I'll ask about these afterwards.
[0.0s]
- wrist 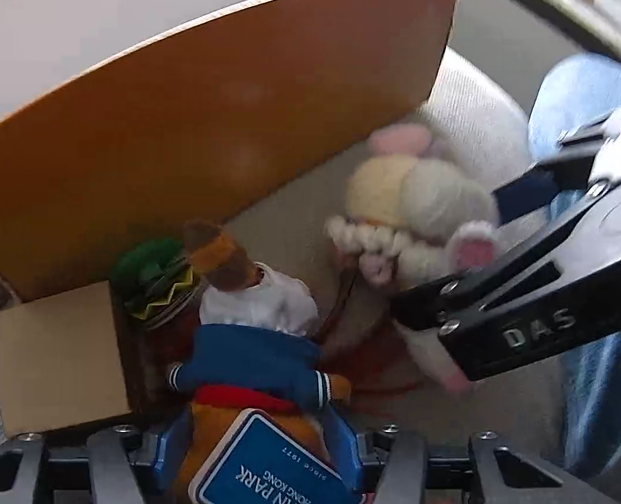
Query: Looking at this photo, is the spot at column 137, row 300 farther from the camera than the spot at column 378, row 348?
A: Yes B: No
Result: B: No
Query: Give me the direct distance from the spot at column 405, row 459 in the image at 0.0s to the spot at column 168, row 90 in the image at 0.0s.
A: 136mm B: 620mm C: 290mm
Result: A: 136mm
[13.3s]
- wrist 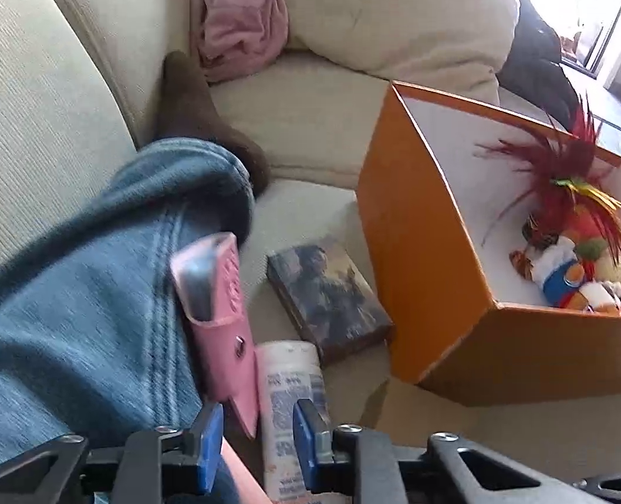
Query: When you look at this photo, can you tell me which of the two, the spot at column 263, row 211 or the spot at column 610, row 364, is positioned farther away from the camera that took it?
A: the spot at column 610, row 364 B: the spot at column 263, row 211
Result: B: the spot at column 263, row 211
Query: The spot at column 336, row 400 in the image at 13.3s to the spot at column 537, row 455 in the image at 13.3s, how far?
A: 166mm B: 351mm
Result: A: 166mm
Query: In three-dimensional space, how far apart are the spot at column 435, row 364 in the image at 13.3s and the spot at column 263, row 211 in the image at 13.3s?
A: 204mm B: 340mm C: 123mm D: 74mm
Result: A: 204mm
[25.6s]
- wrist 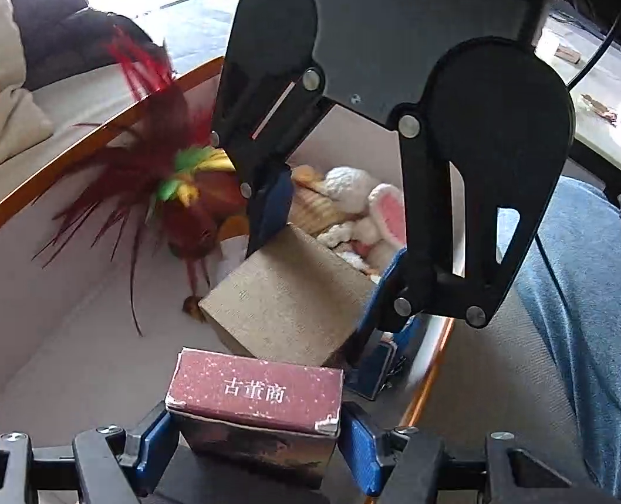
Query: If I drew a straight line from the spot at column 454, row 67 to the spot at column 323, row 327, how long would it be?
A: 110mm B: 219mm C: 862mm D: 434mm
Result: A: 110mm
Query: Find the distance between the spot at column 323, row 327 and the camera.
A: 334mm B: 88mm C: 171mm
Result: C: 171mm
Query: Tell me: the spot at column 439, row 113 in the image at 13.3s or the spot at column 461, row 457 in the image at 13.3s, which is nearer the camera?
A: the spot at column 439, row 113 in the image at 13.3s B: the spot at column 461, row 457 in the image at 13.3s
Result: B: the spot at column 461, row 457 in the image at 13.3s
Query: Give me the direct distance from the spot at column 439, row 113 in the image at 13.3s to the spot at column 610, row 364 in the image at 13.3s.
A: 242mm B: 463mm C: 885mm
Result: A: 242mm
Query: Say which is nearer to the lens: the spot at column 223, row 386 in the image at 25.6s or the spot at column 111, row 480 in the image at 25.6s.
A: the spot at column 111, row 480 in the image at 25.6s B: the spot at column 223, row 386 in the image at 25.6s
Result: A: the spot at column 111, row 480 in the image at 25.6s
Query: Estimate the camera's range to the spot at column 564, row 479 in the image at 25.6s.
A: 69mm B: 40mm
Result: A: 69mm
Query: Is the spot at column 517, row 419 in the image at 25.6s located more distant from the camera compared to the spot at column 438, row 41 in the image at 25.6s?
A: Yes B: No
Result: A: Yes
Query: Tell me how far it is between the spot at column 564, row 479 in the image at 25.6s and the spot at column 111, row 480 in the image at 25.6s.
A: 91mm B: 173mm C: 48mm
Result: A: 91mm
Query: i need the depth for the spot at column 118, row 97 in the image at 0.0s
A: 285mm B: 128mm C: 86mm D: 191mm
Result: B: 128mm
